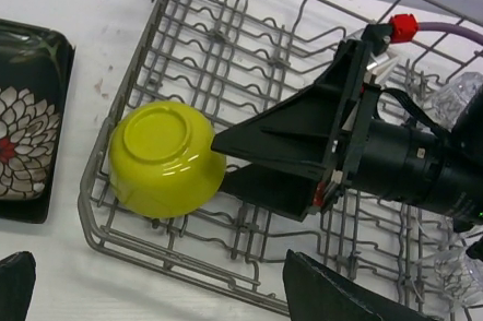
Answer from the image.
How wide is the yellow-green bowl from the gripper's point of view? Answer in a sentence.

It measures about 9.9 cm.

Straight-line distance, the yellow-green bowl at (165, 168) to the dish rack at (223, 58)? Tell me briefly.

Roughly 23.1 cm.

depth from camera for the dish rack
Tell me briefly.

51.4 cm.

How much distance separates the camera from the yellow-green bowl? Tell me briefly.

Close to 35.0 cm.

